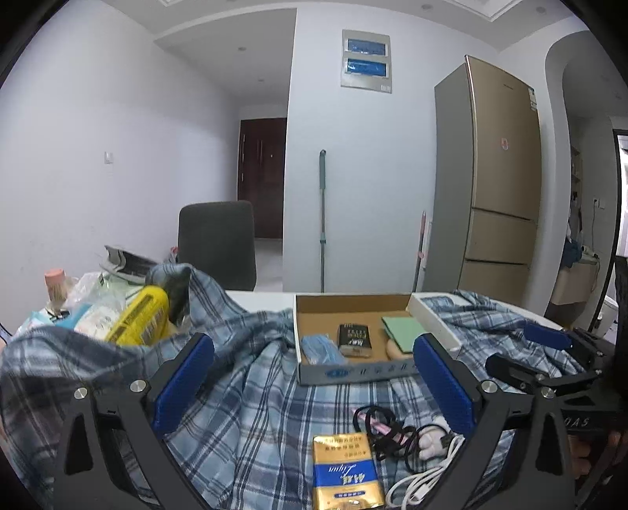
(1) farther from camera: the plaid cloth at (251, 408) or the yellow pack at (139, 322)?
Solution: plaid cloth
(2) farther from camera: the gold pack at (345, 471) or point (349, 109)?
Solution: point (349, 109)
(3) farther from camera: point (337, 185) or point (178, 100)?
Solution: point (178, 100)
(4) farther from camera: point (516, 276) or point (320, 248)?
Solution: point (320, 248)
